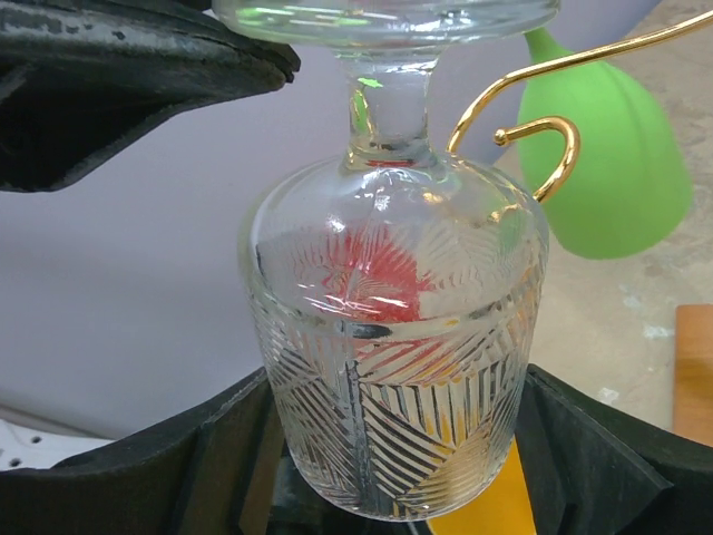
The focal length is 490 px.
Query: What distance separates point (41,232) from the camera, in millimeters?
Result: Around 537 millimeters.
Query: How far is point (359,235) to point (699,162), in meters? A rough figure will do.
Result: Around 0.49 meters.
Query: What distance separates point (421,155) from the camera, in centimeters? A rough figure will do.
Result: Around 10 centimeters.
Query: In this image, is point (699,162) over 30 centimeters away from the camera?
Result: Yep.
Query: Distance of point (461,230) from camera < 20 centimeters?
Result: Yep.
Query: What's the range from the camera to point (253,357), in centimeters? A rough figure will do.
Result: Around 71 centimeters.
